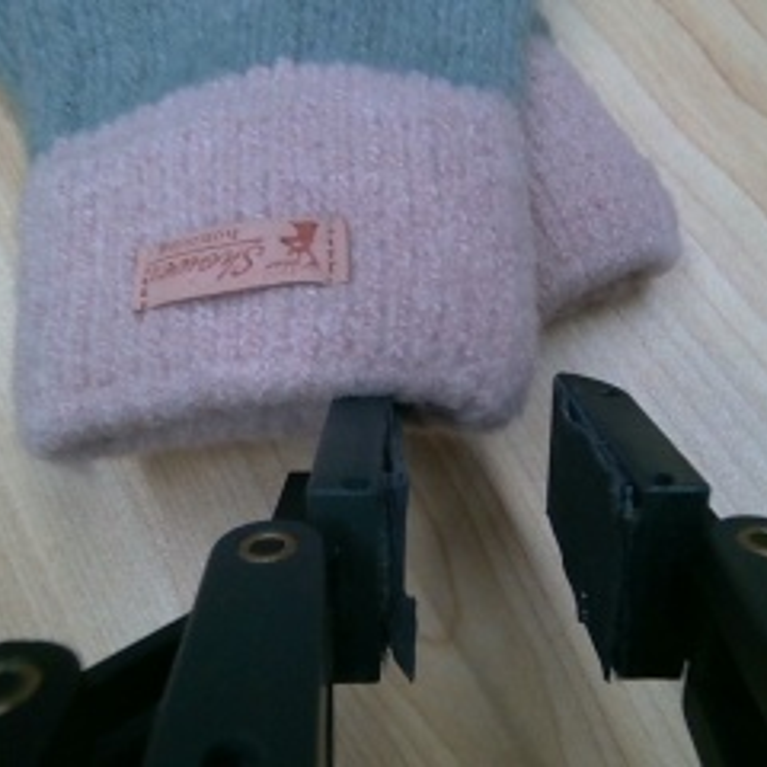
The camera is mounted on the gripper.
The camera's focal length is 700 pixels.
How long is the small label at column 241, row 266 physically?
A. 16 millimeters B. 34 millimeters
B.
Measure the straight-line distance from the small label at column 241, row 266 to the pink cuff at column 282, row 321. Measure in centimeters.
1.1 centimeters.
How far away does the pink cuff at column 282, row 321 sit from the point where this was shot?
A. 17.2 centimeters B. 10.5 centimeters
B.
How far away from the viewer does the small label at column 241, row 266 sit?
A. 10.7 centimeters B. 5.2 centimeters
A.
